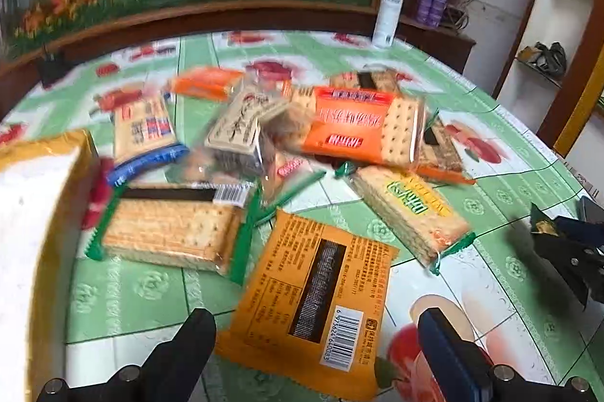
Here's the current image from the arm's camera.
Operator: If the green-wrapped cracker pack @ 171,228 stays put, which way does the orange snack pack @ 312,296 go to reach it, right or left?
Robot: Left.
Operator: As seen in the frame, should the green-wrapped cracker pack @ 171,228 be carried up or down to reach the orange snack pack @ 312,296?
Robot: Down.
Operator: Does the orange snack pack @ 312,296 come in narrower than 4 centimetres? Write 1 for yes and 0 for no.
Robot: 0
